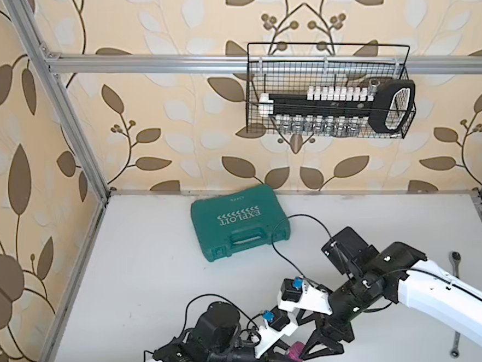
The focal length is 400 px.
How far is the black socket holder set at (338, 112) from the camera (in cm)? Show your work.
Real size ≈ 11.5 cm
Endpoints: (336, 86), (339, 137)
Size in the image = sqrt((339 - 336)^2 + (137 - 86)^2) = 51 px
Distance from the camera = focal length * real size / size in the image = 400 * 11.5 / 51 = 90.2 cm
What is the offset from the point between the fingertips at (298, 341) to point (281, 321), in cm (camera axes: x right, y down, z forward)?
-3.4, -5.4, -7.9
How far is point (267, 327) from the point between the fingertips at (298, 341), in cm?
10.4
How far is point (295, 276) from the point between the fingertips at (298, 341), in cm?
15.3
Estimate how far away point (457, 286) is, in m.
0.534
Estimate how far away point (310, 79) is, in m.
0.958
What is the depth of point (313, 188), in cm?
126.6
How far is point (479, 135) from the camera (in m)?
1.087
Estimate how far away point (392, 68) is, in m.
0.930
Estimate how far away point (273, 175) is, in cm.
122.3
